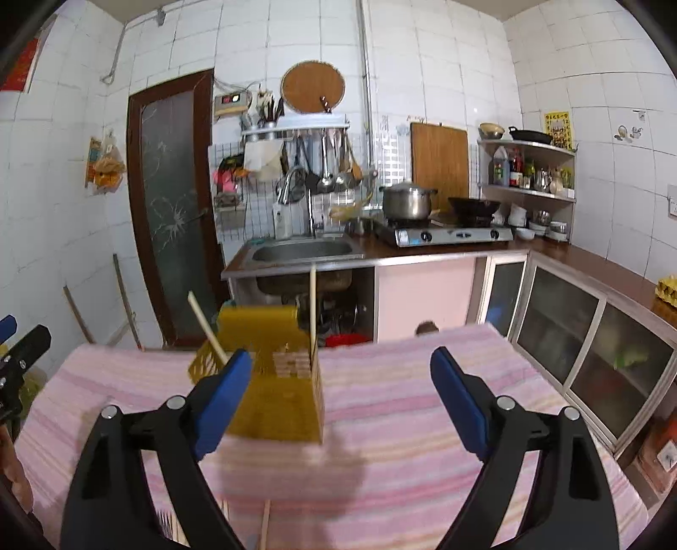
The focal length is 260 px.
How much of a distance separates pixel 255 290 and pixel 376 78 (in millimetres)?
1422

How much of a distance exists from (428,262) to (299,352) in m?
0.930

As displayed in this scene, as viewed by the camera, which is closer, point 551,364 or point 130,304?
point 551,364

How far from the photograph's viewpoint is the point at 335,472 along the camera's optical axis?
24.7 centimetres

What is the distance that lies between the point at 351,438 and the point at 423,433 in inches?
3.84

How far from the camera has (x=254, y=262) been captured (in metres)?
1.051

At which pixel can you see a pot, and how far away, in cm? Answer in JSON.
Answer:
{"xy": [411, 203], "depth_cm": 113.6}

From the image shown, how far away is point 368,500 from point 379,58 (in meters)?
1.905

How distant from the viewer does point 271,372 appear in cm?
33.5

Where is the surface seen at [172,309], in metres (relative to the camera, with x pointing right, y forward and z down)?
(-1.196, 1.581, 0.230)

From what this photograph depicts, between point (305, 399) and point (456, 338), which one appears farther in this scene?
point (456, 338)

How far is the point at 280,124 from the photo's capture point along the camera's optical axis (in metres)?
1.216

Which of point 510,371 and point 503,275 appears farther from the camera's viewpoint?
point 503,275

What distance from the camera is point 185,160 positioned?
4.111ft

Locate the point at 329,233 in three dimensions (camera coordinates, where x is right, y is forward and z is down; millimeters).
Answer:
(-55, 1450, -247)

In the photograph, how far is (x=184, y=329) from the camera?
164.9 cm

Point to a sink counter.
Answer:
(305, 254)

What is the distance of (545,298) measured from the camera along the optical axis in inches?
42.70

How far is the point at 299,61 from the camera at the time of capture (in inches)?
44.56
